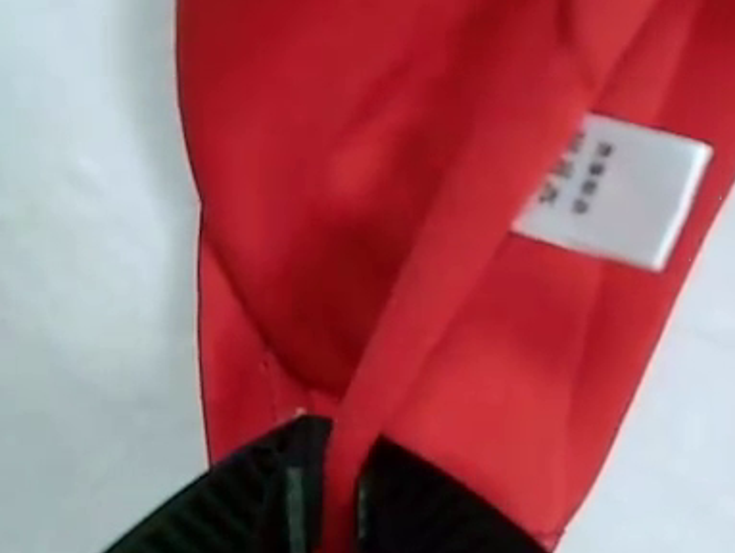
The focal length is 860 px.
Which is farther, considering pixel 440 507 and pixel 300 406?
pixel 300 406

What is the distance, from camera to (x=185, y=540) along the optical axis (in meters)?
0.102

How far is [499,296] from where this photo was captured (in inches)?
5.42

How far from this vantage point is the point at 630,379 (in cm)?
14.2

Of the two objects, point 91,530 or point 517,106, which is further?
point 91,530

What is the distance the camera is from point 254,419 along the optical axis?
15.3cm

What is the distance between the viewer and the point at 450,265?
13.0 centimetres

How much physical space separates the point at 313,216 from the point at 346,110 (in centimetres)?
1.8

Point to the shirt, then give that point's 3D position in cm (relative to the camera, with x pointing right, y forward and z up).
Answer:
(403, 93), at (0.6, 13.7, 2.9)

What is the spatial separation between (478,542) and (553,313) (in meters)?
0.046

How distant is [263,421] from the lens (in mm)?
153

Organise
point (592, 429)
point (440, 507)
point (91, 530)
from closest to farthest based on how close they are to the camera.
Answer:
point (440, 507) → point (592, 429) → point (91, 530)

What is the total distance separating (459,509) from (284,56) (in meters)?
0.073

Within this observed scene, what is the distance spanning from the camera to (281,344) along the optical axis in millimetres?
149

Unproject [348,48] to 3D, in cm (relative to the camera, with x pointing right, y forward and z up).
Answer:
(-0.3, 13.5, 3.5)

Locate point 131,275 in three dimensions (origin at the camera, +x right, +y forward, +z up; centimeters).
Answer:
(-4.3, 16.1, 0.0)

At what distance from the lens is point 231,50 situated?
0.137 m

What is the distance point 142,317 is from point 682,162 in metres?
0.098
